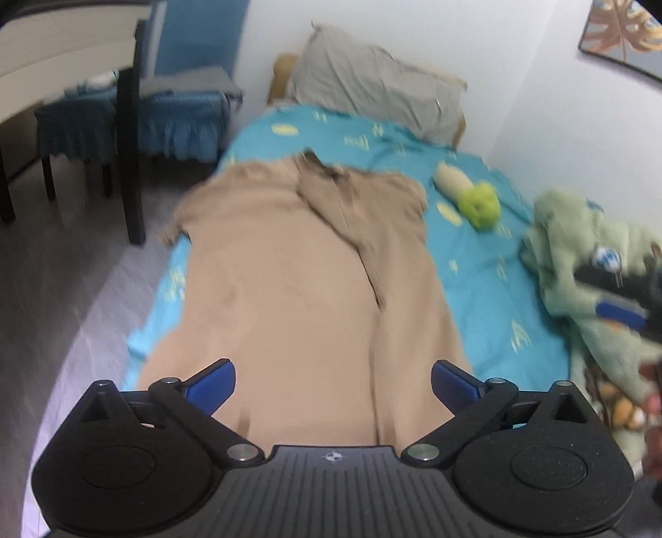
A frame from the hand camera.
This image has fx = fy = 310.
The depth of the point at x=296, y=61 is 38 inches.
The camera's distance to the point at x=285, y=343 comes out to 11 inches.
Relative to the camera, the point at x=145, y=409 sits at a depth of 3 inches.
Measured from the camera, the farther of the point at x=367, y=45 and the point at x=325, y=344 is the point at x=367, y=45.
In this image, the depth of the point at x=216, y=51 is roughly 37 inches.
